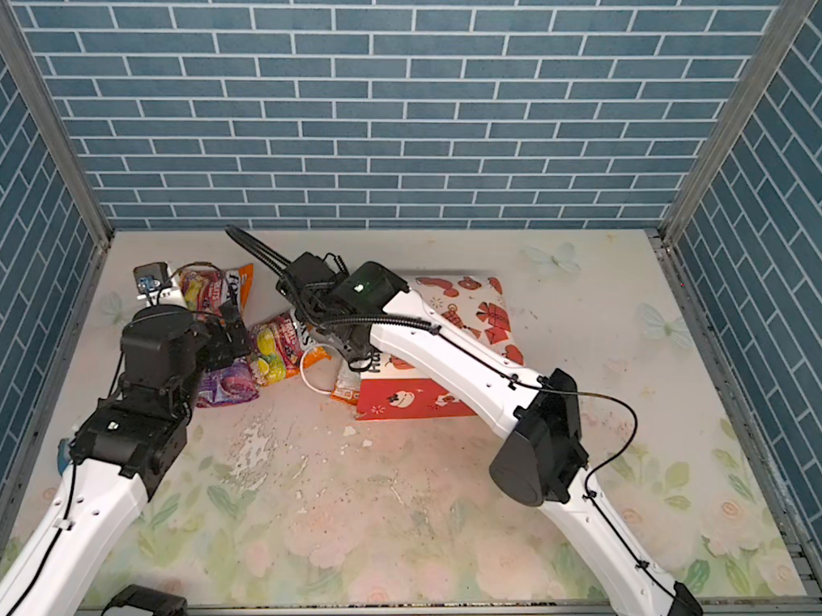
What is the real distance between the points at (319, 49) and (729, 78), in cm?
70.0
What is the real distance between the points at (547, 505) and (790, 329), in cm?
59.7
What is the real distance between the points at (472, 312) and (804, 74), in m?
0.62
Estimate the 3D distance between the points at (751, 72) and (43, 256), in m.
1.26
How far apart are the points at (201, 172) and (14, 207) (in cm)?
33.2
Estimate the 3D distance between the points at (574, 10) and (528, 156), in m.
0.28
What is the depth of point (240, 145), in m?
1.12
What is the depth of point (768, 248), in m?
0.99
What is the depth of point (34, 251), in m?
1.04
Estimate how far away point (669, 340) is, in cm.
108.7
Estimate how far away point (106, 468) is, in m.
0.52
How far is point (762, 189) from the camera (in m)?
1.01
